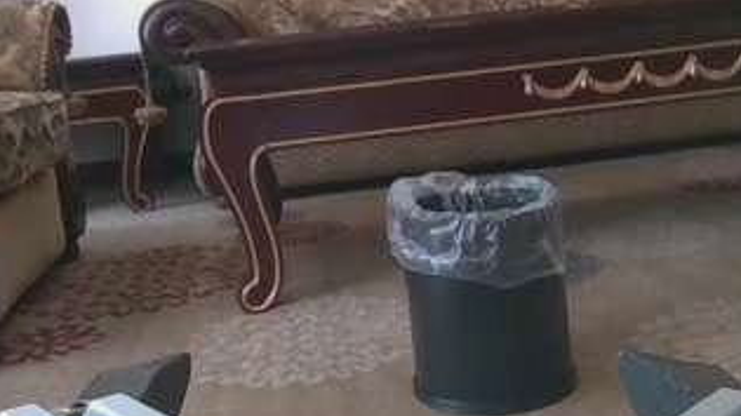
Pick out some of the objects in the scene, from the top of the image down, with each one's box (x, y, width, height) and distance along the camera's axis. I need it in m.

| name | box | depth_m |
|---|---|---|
| wooden side table | [66, 54, 99, 158] | 2.918 |
| black trash can | [388, 172, 188, 244] | 1.159 |

